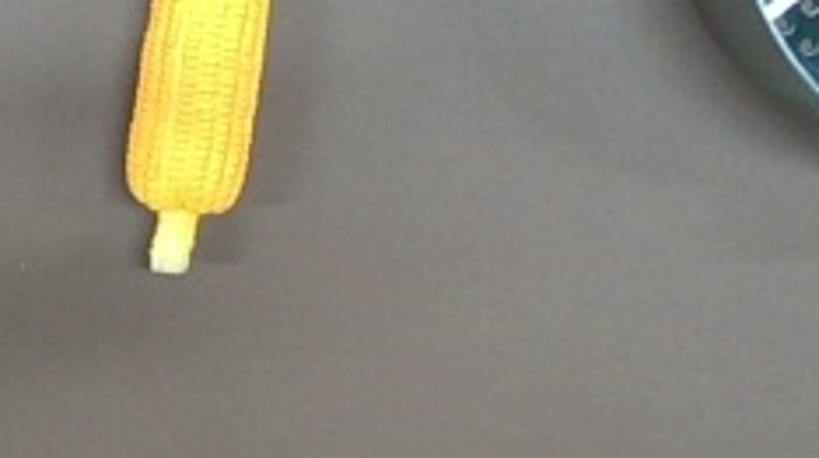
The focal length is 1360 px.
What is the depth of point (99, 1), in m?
0.587
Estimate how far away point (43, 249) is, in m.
0.604
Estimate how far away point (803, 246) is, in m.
0.593
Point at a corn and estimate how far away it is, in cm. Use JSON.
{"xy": [190, 110], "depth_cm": 54.8}
